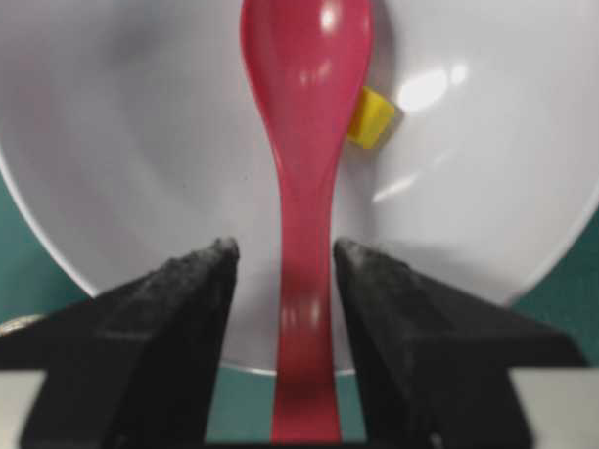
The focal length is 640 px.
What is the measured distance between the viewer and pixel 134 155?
187 mm

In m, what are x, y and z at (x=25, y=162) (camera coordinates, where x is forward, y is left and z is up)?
(0.157, 0.067, 0.015)

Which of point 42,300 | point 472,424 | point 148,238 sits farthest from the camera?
point 42,300

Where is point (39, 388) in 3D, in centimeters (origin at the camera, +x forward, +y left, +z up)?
(7.6, 3.1, -2.0)

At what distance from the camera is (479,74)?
0.187 meters

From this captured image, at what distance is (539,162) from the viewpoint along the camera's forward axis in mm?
163

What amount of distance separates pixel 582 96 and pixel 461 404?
0.365 feet

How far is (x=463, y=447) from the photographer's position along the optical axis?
0.225ft

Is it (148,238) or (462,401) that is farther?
(148,238)

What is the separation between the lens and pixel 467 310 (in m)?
0.099

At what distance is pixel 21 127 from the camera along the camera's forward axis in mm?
157

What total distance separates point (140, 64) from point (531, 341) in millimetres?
142

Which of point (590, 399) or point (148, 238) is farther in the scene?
point (148, 238)

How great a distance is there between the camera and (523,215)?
160 mm

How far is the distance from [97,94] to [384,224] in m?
0.091

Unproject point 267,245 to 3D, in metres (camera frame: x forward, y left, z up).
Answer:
(0.190, 0.010, -0.006)

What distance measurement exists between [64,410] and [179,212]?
0.395 ft

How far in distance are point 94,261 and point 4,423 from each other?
0.296 ft

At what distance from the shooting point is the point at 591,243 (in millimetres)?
217

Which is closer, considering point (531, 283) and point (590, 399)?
point (590, 399)

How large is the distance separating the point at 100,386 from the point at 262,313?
9.5cm

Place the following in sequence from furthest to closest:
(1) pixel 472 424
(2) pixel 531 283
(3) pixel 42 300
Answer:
(3) pixel 42 300 > (2) pixel 531 283 > (1) pixel 472 424

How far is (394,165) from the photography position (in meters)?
0.200
